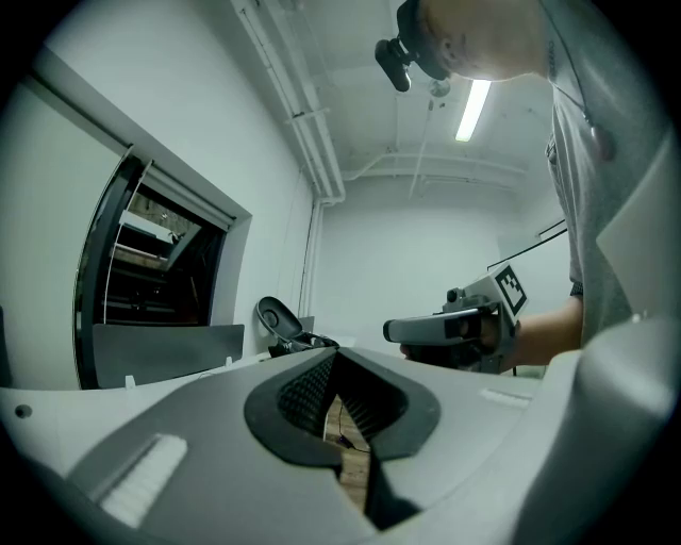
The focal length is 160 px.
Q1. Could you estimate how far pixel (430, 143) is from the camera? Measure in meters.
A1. 1.981 m

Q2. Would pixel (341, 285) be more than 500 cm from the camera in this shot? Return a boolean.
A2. False

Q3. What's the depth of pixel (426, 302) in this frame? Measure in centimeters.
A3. 204.1 cm

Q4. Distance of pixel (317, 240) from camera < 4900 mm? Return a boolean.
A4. True

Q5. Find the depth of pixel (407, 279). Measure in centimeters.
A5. 216.3 cm

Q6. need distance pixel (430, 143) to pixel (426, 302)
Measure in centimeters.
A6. 252.0 cm

